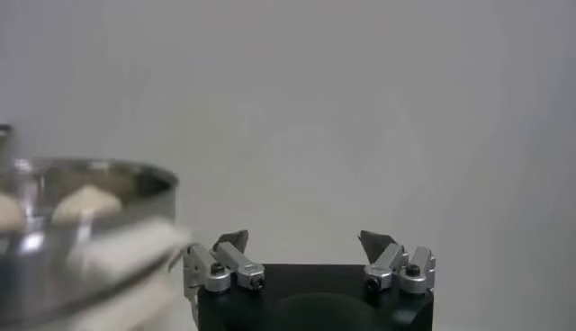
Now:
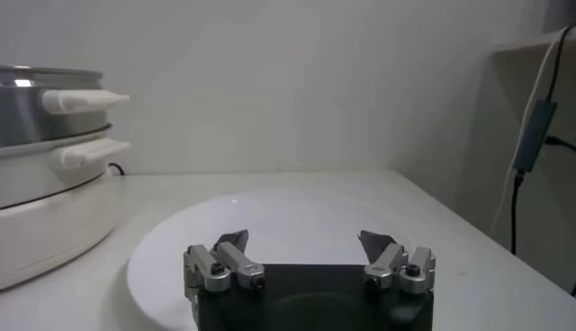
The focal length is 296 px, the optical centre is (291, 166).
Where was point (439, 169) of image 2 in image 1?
out of view
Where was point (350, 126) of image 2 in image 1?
[512, 281]
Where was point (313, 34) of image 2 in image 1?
[471, 143]
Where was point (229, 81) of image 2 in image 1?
[340, 186]
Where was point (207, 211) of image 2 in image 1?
out of view
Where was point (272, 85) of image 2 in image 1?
[396, 201]
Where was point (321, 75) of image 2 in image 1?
[474, 199]
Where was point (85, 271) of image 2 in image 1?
out of view
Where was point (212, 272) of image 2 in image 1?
on the gripper
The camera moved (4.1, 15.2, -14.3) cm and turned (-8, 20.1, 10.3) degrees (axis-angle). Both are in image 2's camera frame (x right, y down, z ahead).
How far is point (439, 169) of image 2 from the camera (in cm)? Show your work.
Same point in image 1: out of view, so can't triangulate
Depth by eye ≈ 74.2 cm
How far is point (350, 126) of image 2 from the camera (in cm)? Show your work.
Same point in image 1: (512, 281)
Lens distortion: small
With the camera's turn undone = (512, 281) rotated by (8, -20.1, -10.3) degrees = (385, 196)
Parallax in y = 196 − 126 = 70 px
Pixels from centre = 196 − 166 = 30 px
Depth = (focal length × move down − pixels from centre × move ahead) / parallax = (296 × 15.2 − 30 × (-14.3)) / 70 = (4499.2 − (-429)) / 70 = 4928.2 / 70 = 70.4 cm
